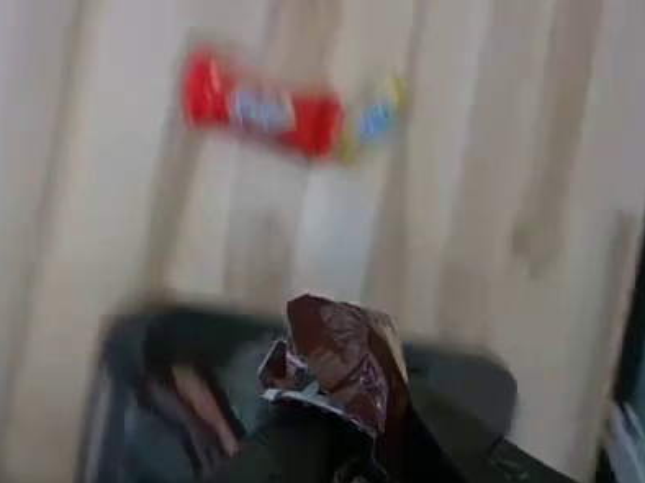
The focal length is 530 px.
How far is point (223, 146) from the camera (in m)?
0.301
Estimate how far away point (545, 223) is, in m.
0.341
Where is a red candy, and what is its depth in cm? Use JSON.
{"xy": [295, 117], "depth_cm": 29.2}
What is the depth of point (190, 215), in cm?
30.1
